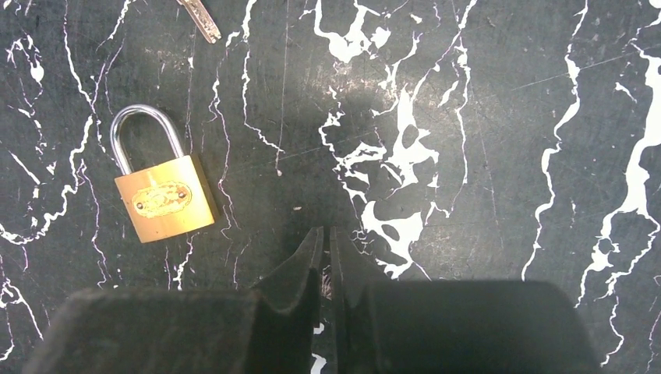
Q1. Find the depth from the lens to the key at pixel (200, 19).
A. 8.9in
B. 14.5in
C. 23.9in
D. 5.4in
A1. D.

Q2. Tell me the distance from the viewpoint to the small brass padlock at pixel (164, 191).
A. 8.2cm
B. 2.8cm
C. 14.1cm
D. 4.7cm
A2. C.

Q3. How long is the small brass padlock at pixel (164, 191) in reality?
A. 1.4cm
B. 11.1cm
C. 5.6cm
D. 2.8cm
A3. C.

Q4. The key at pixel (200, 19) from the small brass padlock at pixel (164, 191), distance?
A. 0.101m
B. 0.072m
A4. B.

